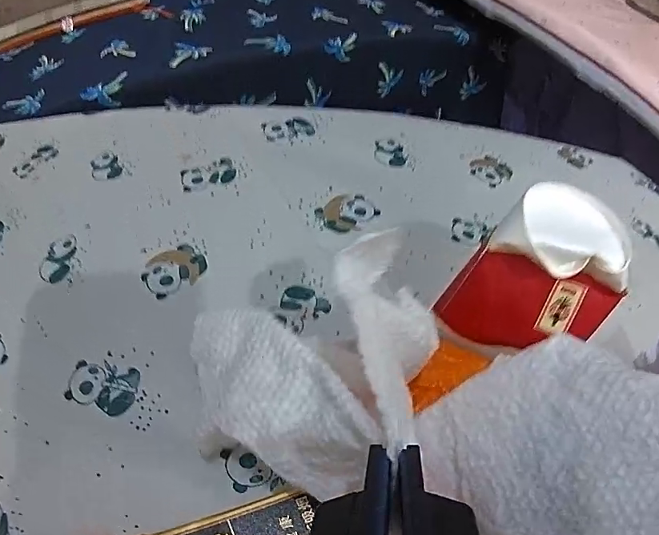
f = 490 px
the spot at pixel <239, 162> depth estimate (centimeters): 30.7
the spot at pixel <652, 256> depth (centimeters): 29.9
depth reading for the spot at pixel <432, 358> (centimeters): 18.9
